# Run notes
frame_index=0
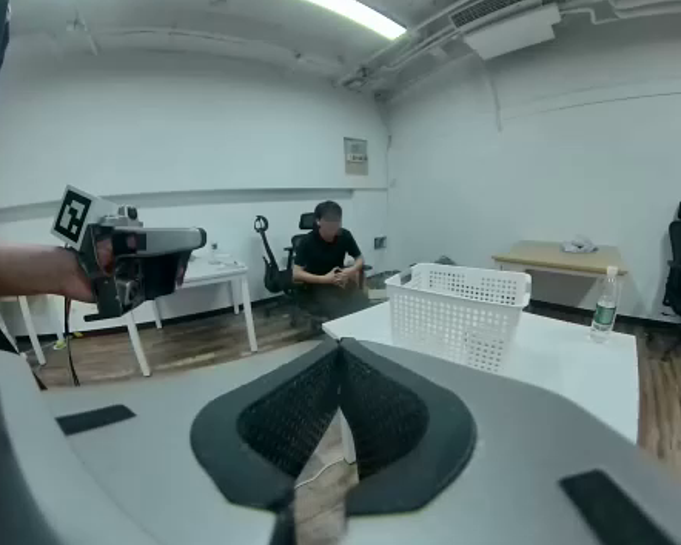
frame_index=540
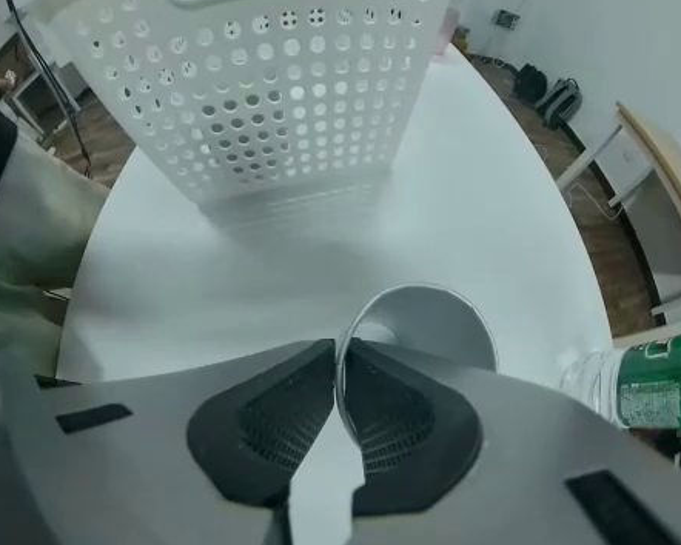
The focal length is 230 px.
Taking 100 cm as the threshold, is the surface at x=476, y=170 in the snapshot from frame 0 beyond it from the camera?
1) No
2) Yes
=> 2)
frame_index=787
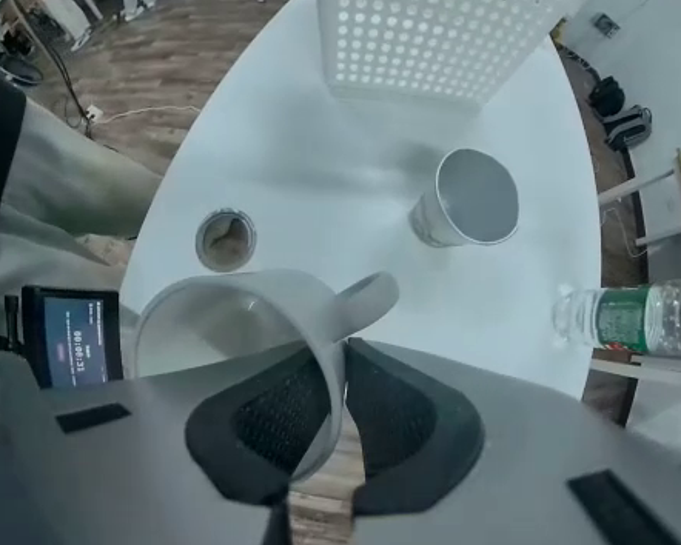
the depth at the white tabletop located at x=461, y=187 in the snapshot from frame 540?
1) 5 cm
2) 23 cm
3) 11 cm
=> 2)
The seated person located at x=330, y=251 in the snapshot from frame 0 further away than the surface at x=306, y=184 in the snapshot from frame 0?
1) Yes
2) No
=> 2)
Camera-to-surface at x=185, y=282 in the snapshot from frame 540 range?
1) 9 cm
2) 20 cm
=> 2)
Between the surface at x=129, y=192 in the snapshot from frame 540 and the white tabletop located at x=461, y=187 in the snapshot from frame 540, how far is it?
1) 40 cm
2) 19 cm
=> 1)
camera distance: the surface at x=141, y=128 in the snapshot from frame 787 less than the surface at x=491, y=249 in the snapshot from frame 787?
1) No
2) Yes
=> 1)
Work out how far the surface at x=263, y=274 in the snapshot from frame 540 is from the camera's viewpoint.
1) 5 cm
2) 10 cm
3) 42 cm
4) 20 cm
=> 4)
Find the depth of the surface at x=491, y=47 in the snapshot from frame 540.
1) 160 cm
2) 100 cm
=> 1)
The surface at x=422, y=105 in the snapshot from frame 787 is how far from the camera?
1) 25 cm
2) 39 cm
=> 1)
